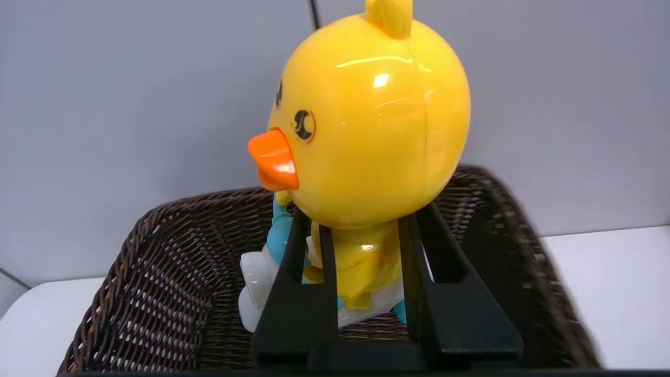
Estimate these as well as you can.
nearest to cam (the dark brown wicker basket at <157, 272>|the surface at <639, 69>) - The surface at <639, 69>.
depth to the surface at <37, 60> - 22.1 cm.
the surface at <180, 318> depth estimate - 28.5 cm.
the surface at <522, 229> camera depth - 21.1 cm.
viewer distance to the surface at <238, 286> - 33.1 cm.
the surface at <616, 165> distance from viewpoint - 27.4 cm.
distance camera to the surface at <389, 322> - 27.8 cm.
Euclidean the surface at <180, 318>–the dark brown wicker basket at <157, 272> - 4.5 cm.
